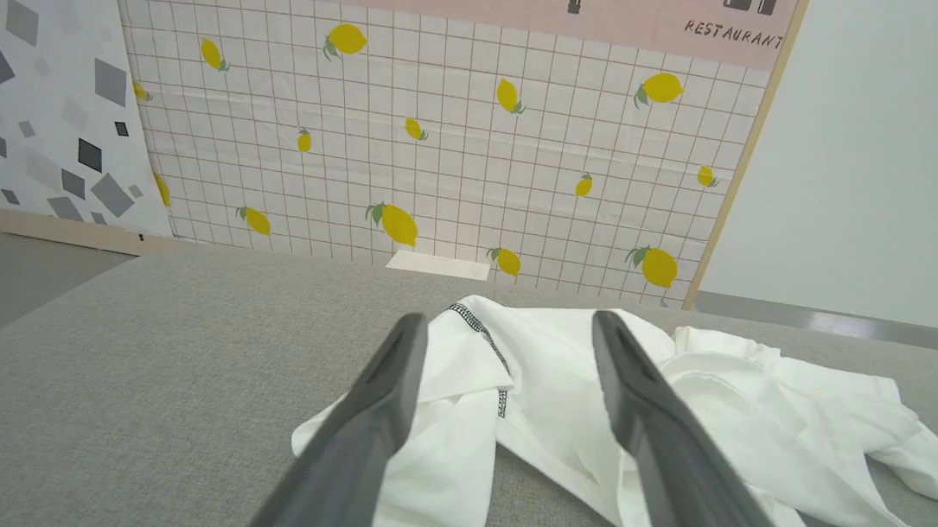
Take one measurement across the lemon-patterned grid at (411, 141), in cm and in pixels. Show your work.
Real size ≈ 124.7 cm
Opposite edges: (142, 105), (727, 185)
Size in the image = sqrt((727 - 142)^2 + (185 - 105)^2) = 590 px
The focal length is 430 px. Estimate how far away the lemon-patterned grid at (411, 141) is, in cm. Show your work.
Distance = focal length * real size / size in the image = 430 * 124.7 / 590 = 90.9 cm
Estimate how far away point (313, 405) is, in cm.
27.9
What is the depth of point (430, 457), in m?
0.214
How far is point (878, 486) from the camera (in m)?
0.268
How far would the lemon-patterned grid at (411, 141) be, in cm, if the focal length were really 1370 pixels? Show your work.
Distance = focal length * real size / size in the image = 1370 * 124.7 / 590 = 289.6 cm
